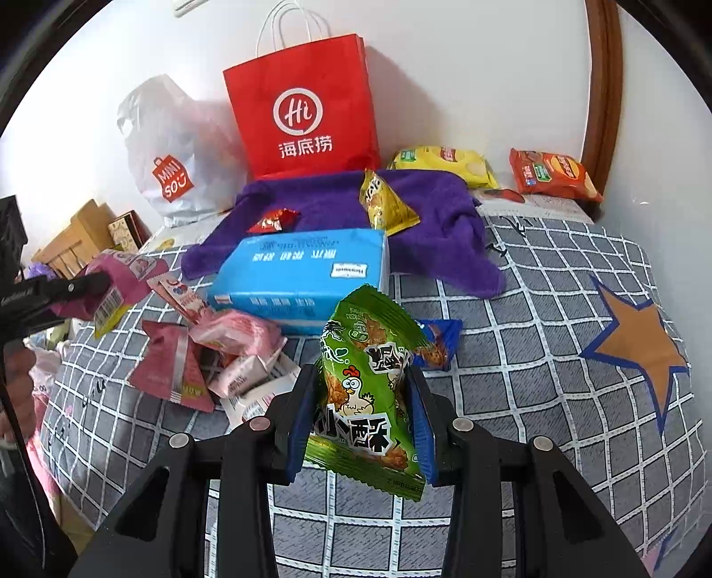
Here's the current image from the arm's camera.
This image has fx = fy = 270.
the small red packet near (271, 221) or the purple towel near (329, 200) nearer to camera
Answer in JSON. -> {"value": "small red packet"}
Compute the depth of the yellow packet near (385, 205) in camera coordinates. Use inches. Roughly is fine. Answer in JSON. -> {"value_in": 12}
Need to know the nearer one: the yellow chip bag near (444, 164) or the blue tissue pack near (302, 276). Answer in JSON. -> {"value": "blue tissue pack"}
The red paper bag near (307, 106) — depth? Use inches. Roughly is fine. Answer in JSON. -> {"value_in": 14}
Would you say the green snack bag near (365, 391) or the orange chip bag near (551, 173) is farther from the camera? Answer in JSON. -> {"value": "orange chip bag"}
Of the two, the spot at pixel (446, 75) and the blue packet near (438, 342), which is closest to the camera? Answer in JSON. -> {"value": "blue packet near (438, 342)"}
Could you check which is nearer to the camera, the spot at pixel (491, 246) or the spot at pixel (433, 186)? Answer in JSON. -> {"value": "spot at pixel (491, 246)"}
